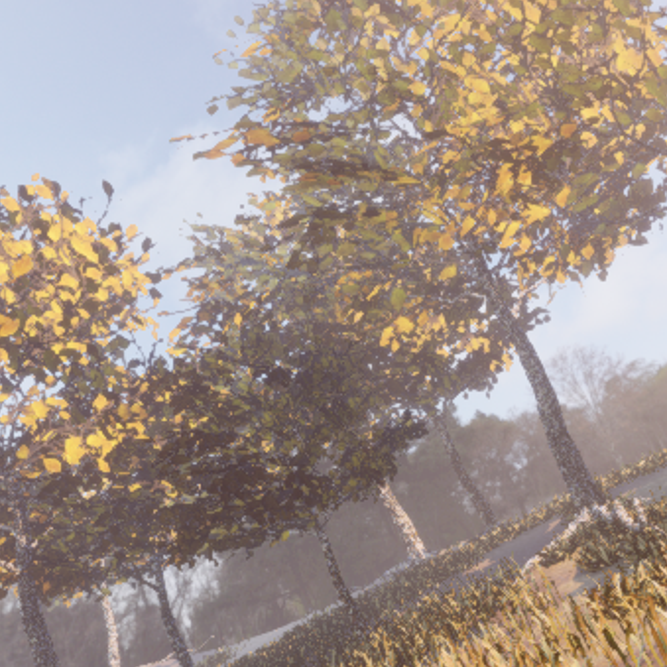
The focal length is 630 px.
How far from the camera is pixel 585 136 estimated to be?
1239 inches

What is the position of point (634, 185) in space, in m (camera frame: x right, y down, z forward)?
(19.14, -9.32, 37.83)

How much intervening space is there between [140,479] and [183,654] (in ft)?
37.9

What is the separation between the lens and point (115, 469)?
40709 mm

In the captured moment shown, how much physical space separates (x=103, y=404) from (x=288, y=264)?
12740 mm

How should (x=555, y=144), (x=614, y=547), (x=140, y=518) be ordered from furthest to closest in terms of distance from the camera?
(x=140, y=518), (x=555, y=144), (x=614, y=547)

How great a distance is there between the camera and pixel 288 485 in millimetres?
27894

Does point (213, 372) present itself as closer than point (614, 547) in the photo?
No

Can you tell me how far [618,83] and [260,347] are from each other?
76.4 feet

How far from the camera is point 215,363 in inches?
1426

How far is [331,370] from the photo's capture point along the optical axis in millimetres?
36942

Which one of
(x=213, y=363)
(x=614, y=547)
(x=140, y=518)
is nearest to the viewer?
(x=614, y=547)

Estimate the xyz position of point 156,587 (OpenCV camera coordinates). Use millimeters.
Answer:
(-11398, 16884, 43271)

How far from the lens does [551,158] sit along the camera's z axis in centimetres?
2956

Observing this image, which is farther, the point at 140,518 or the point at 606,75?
the point at 140,518

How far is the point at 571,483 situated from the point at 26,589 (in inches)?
1231

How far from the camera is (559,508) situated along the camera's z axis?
135 ft

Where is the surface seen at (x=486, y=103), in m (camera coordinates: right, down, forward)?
(6.58, -9.65, 26.01)

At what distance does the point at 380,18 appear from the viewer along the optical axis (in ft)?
120

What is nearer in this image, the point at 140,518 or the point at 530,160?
the point at 530,160

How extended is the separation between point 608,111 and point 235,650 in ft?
199

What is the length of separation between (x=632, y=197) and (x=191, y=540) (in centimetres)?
3215

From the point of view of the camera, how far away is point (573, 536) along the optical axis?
2853 centimetres
